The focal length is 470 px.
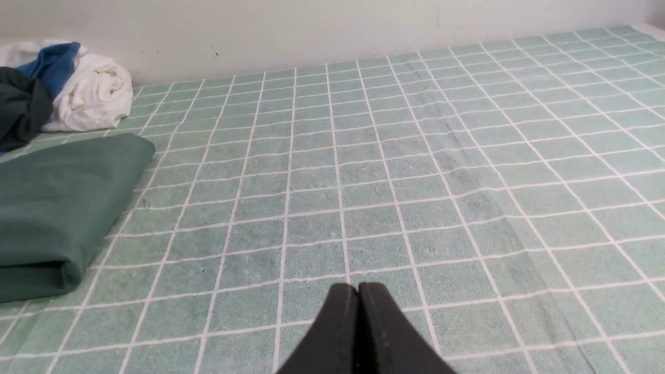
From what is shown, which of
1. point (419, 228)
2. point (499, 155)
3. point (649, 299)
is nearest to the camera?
point (649, 299)

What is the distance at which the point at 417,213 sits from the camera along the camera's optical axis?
1.306ft

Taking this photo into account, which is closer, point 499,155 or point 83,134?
point 499,155

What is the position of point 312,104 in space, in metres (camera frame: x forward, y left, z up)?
(0.624, 0.040, 0.121)

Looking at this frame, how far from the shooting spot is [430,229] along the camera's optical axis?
14.85 inches

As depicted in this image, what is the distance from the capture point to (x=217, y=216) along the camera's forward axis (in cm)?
42.6

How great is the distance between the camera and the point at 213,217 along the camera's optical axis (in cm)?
42.4

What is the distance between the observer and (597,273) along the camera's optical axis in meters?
0.32

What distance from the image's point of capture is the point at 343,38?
2.413 ft

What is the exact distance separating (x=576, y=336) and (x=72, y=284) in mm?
350

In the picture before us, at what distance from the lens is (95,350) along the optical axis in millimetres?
310

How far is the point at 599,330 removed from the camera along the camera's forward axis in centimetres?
28.3

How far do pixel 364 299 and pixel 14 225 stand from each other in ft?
1.16

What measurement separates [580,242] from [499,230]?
0.06 m

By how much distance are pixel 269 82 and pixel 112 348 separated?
1.583 ft

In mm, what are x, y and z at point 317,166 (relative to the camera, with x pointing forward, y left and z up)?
(481, 26, 30)

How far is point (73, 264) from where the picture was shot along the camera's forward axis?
347 mm

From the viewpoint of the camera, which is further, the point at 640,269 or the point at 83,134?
the point at 83,134

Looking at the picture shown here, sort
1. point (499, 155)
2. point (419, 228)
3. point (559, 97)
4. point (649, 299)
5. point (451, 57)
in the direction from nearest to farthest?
1. point (649, 299)
2. point (419, 228)
3. point (499, 155)
4. point (559, 97)
5. point (451, 57)

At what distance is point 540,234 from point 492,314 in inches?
3.68

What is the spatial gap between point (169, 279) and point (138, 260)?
42 millimetres

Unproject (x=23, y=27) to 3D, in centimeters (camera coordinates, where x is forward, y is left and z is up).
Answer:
(70.9, 48.0, 25.4)

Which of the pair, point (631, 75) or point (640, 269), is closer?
point (640, 269)
